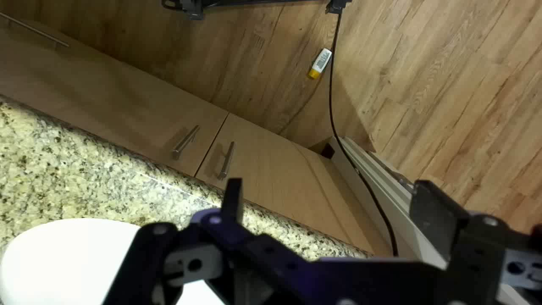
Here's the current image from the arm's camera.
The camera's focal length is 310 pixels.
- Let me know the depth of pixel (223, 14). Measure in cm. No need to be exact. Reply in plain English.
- Seen from the camera, pixel (223, 14) lies at a depth of 115 cm.
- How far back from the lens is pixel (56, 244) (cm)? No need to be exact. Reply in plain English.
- The camera sees pixel (56, 244) at a depth of 48 cm.
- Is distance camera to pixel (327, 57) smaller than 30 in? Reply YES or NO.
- NO
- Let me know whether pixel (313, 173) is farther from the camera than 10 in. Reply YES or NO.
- YES
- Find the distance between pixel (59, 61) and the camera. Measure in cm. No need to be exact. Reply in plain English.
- The camera is separated from pixel (59, 61) by 68 cm.
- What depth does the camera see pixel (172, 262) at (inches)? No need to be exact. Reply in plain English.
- The camera sees pixel (172, 262) at a depth of 4 in.
